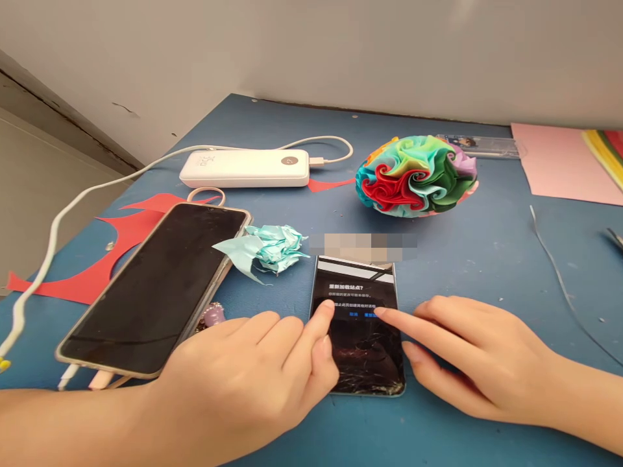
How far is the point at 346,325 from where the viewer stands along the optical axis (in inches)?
6.54

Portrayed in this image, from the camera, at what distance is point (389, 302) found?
0.571 ft

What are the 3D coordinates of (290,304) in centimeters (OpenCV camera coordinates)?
(-1.8, 8.6, 18.8)

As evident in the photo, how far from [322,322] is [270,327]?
3.6 centimetres

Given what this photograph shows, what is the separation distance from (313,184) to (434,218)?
15.9 cm

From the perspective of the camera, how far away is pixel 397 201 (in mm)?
167

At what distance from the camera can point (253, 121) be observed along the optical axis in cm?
35.7

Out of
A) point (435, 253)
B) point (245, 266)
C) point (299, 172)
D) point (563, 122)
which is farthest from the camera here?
point (563, 122)

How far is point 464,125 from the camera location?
33.2 cm

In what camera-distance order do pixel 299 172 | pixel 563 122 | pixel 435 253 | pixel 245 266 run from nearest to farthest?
pixel 245 266 < pixel 435 253 < pixel 299 172 < pixel 563 122

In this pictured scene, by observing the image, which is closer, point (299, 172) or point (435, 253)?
point (435, 253)

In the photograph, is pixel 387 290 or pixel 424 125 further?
pixel 424 125

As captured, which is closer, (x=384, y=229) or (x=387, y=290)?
(x=387, y=290)

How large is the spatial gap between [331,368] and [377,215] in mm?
188

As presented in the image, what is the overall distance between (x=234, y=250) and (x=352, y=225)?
12.6cm

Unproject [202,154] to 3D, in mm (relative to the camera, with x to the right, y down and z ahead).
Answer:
(-134, -130, 270)

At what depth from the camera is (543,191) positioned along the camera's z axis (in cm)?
24.1

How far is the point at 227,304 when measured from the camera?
0.635 feet

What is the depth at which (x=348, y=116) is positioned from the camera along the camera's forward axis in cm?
36.9

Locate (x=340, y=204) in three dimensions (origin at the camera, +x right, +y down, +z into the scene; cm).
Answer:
(3.6, -4.8, 25.0)

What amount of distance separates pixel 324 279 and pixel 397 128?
1.182 ft

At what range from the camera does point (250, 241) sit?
0.176 meters

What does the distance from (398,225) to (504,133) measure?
0.319m
